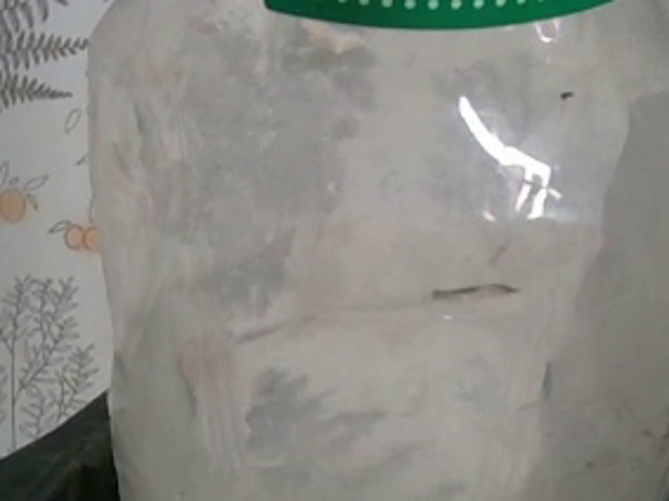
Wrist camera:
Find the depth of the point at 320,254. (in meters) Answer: 0.067m
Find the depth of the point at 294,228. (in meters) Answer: 0.066m
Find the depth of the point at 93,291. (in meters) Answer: 0.364m
